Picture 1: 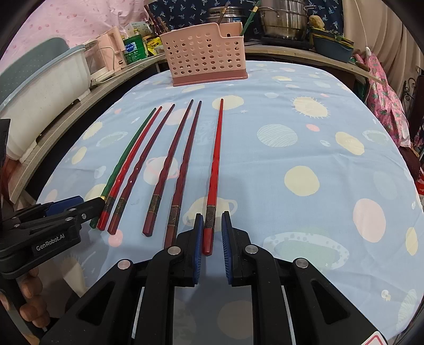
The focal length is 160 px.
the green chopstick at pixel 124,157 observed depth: 8 inches.
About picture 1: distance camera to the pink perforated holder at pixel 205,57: 11 inches.
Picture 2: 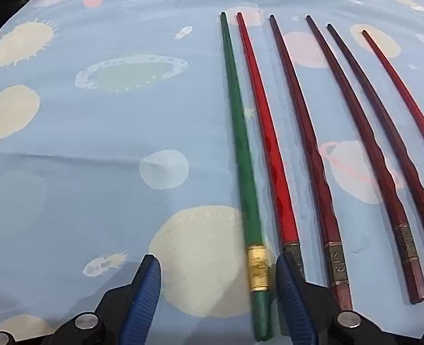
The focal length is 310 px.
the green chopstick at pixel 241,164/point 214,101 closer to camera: The green chopstick at pixel 241,164.
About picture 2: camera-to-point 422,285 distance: 5 inches.
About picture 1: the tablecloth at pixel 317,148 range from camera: 6 inches.
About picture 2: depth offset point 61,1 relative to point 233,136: 4 inches.
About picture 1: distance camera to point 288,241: 4 inches.
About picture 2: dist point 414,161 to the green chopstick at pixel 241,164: 4 inches.
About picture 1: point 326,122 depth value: 7 inches.
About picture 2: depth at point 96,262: 5 inches.
